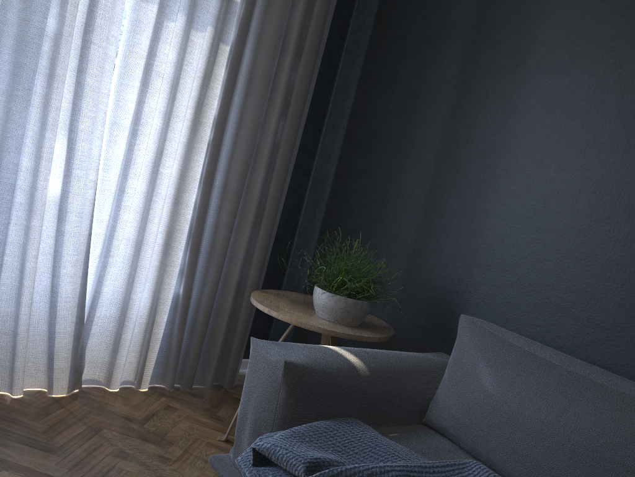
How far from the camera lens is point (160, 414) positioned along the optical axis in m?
2.31

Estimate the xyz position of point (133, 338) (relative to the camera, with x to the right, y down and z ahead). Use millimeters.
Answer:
(-825, 407, 2467)

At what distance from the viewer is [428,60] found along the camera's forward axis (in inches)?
98.2

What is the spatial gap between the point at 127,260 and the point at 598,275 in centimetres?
183

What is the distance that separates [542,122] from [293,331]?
5.37 ft

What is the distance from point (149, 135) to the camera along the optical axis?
2267 mm

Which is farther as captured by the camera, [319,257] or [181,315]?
[319,257]

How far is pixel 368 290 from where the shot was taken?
6.92 feet

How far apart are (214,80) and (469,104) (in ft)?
3.56

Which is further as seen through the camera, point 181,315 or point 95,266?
point 181,315

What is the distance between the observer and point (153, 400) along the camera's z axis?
242cm

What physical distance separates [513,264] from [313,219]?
124 centimetres

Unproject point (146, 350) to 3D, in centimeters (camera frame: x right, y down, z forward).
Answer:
(-77, 46, 248)

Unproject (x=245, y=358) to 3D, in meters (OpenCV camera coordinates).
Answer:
(-0.40, 0.62, 3.07)

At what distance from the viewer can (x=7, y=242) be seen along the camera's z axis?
6.72ft

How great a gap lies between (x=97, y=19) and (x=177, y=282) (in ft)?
3.72

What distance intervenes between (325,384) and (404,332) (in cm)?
87

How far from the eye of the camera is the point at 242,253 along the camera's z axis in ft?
8.65

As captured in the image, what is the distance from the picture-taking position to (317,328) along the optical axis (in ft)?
6.33

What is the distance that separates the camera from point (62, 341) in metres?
2.20

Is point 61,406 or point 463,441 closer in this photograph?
point 463,441

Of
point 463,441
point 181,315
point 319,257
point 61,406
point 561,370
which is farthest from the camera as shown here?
point 319,257

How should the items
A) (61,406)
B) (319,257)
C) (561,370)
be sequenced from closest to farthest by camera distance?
(561,370)
(61,406)
(319,257)
